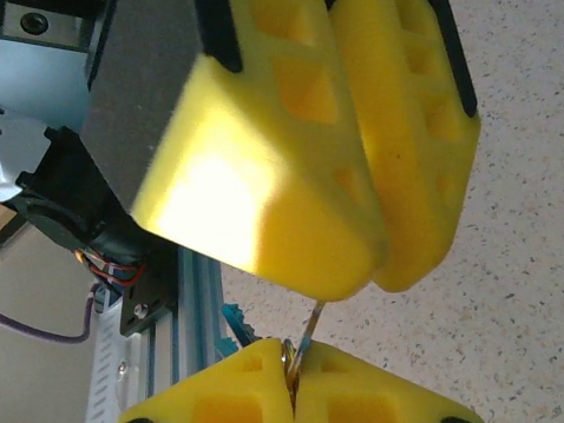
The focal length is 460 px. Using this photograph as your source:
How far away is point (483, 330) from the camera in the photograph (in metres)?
0.230

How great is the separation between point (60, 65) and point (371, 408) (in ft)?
2.371

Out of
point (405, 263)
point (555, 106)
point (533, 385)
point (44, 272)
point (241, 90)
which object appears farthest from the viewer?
point (44, 272)

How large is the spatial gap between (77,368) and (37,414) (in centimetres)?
6.7

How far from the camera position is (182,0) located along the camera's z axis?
0.060 metres

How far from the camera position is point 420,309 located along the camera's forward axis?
259mm

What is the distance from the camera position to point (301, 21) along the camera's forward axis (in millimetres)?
71

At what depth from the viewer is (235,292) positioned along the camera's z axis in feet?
1.216

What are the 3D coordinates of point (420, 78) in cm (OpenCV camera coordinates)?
(2.6, -2.5, 8.6)

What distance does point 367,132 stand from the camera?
3.46 inches

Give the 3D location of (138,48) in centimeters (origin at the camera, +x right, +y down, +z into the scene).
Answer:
(-2.3, -2.6, 7.2)

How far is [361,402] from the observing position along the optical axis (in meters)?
0.072

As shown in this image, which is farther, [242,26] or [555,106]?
[555,106]

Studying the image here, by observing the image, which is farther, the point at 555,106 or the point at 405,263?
the point at 555,106

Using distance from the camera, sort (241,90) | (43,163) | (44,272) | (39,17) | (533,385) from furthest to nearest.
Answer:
(44,272) > (43,163) > (533,385) > (39,17) > (241,90)

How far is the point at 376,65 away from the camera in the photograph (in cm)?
8.6

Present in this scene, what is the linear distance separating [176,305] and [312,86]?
0.375 m

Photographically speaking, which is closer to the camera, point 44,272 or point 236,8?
point 236,8

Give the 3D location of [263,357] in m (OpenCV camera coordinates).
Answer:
(-0.003, 0.026, 0.083)

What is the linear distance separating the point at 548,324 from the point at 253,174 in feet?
0.672

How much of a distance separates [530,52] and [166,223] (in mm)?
308

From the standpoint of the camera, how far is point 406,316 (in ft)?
0.861

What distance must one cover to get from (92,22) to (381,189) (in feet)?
0.265
